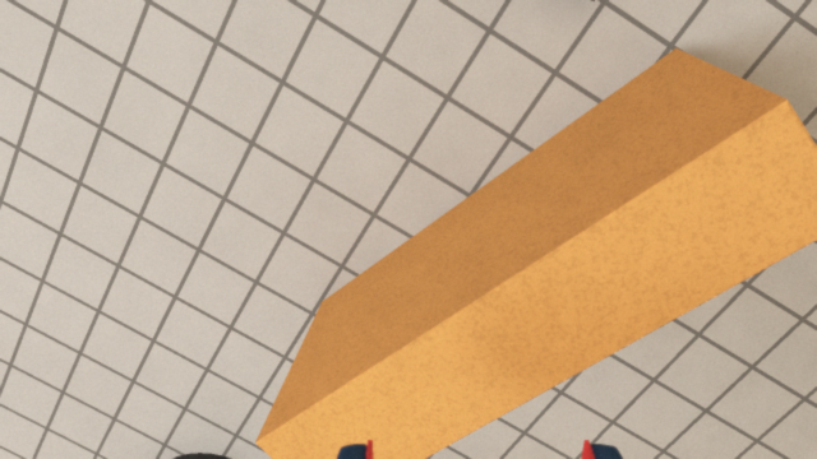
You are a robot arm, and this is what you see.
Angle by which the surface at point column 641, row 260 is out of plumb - 90°
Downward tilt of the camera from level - 66°
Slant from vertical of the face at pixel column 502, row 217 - 0°
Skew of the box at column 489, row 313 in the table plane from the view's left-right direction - 40°
